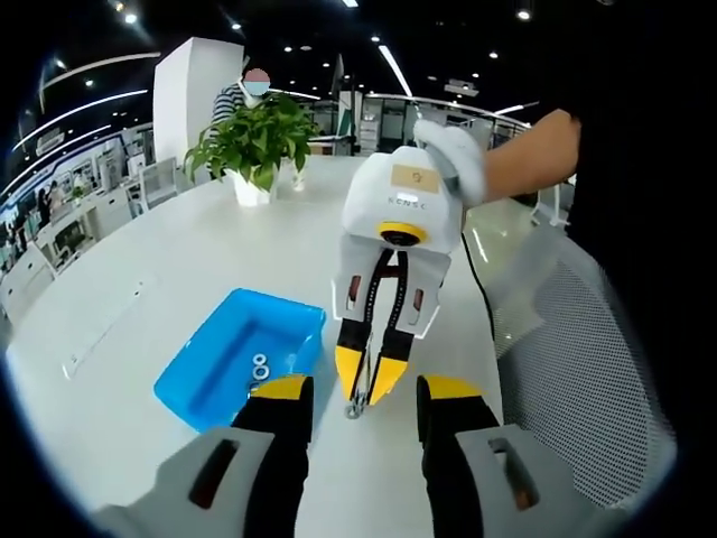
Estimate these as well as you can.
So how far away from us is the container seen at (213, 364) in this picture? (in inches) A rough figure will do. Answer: 8 in
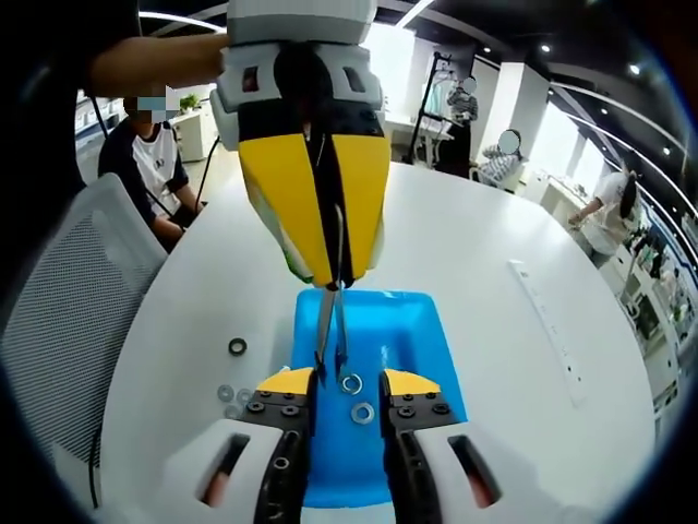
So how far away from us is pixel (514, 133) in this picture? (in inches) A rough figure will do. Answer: 57 in
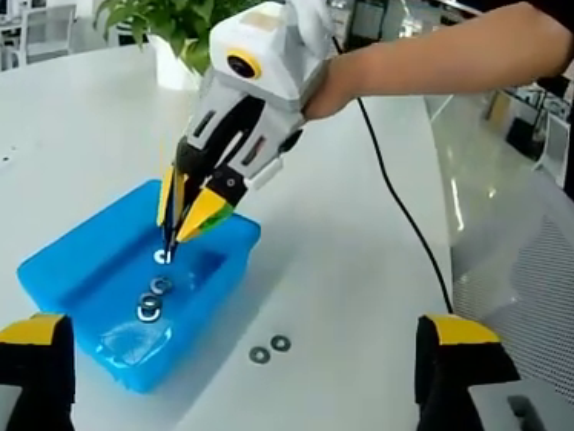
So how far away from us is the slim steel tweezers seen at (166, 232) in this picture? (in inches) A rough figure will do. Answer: 9 in
